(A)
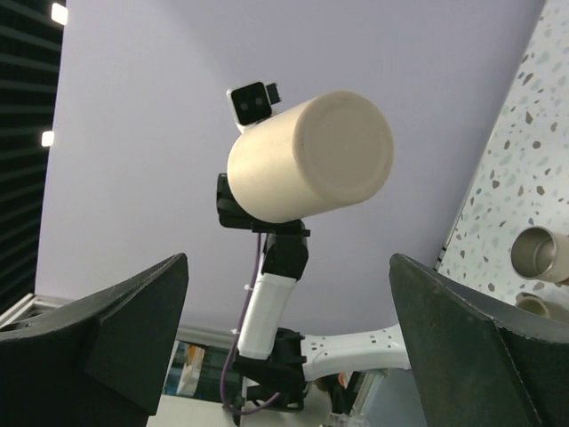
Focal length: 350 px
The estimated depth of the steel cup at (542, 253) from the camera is 51 cm.
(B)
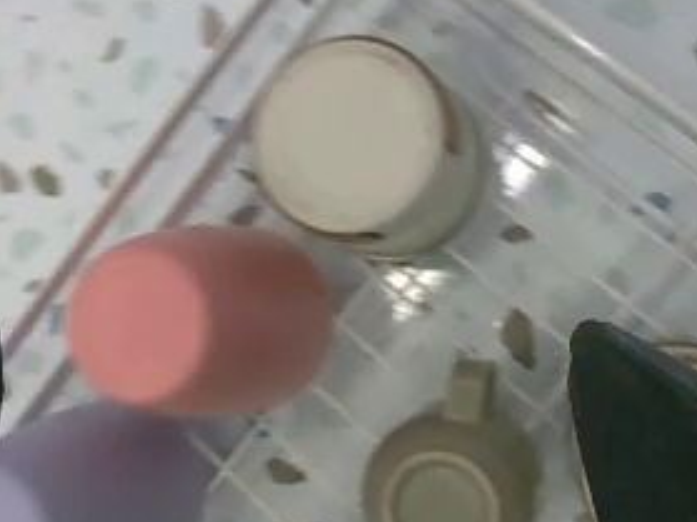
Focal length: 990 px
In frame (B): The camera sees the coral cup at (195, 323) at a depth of 31 cm.
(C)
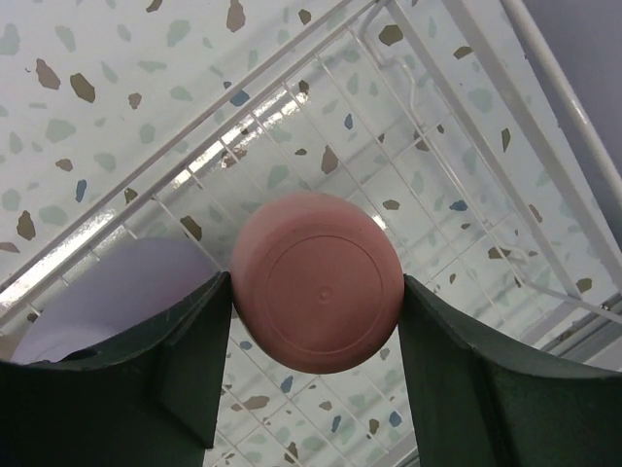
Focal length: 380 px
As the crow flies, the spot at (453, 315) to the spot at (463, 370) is 3 cm.
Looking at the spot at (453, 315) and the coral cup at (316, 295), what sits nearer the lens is the spot at (453, 315).
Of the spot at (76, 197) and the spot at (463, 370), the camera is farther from the spot at (76, 197).
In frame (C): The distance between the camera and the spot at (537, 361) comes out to 7 cm.
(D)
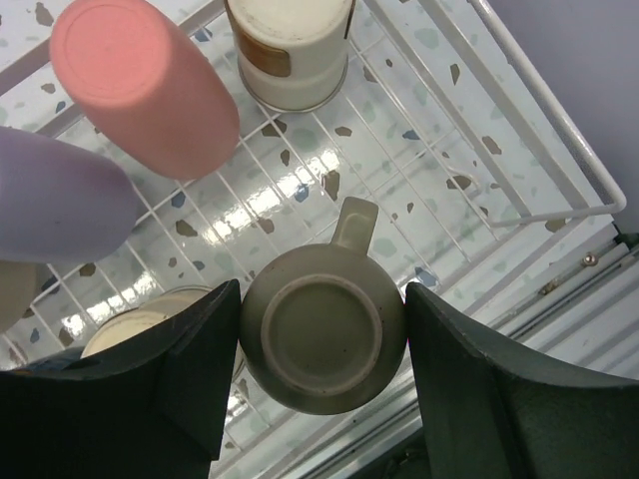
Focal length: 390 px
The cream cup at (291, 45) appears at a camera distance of 20 cm.
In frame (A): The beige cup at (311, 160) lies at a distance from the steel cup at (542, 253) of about 50 cm.
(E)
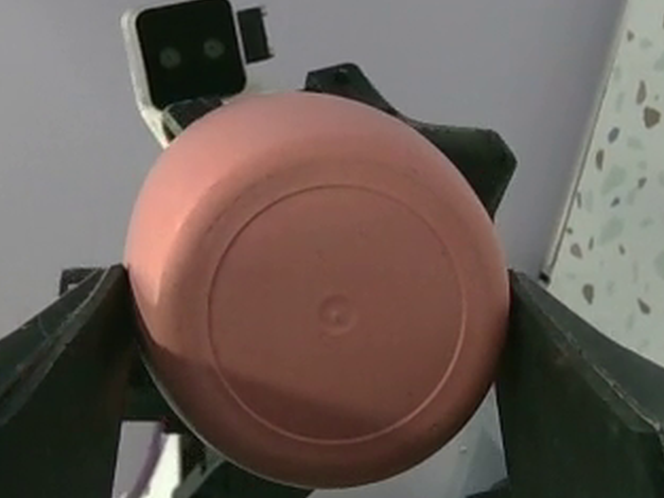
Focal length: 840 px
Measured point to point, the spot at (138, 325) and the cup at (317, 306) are 3 cm apart.
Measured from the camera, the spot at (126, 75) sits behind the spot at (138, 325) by 55 cm.
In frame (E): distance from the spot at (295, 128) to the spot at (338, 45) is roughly 62 cm
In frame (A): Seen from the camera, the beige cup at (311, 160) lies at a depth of 18 cm.
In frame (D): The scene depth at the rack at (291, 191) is 32 cm.
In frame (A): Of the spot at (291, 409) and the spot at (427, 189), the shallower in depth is the spot at (427, 189).
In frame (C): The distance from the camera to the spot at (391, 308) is 13 cm.
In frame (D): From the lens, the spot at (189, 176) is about 26 cm away.
